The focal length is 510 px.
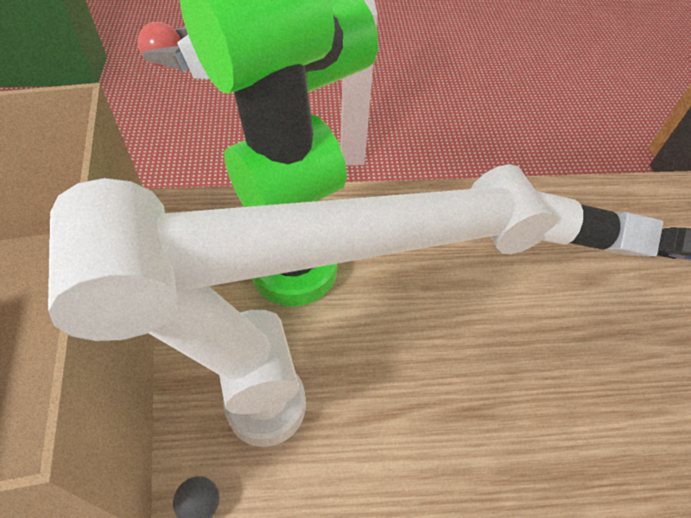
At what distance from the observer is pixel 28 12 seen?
190.4cm

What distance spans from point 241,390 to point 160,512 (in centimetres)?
18.7

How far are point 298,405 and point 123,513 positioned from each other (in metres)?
0.181

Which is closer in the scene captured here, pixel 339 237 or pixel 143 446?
pixel 339 237

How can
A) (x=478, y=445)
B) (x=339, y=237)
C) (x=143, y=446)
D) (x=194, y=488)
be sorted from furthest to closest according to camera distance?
(x=478, y=445)
(x=143, y=446)
(x=194, y=488)
(x=339, y=237)

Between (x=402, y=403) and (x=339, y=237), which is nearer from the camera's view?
(x=339, y=237)

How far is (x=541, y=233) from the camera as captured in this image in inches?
20.86

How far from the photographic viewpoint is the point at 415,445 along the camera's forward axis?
21.26 inches

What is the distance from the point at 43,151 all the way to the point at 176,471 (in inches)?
15.21

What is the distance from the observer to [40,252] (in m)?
0.666

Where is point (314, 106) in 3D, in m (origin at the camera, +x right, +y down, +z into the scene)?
(-0.130, -0.646, 2.146)

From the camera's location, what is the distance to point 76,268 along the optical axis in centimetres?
25.7

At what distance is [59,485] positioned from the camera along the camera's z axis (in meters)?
0.316

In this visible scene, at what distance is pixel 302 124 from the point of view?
460 mm

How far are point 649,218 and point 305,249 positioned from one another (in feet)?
1.328

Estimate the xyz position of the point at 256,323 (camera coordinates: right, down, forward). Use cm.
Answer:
(-7.9, 5.7, 44.8)

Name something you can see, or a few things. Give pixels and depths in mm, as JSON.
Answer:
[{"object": "ball", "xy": [196, 498], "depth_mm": 464}]

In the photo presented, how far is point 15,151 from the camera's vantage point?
57.1 cm
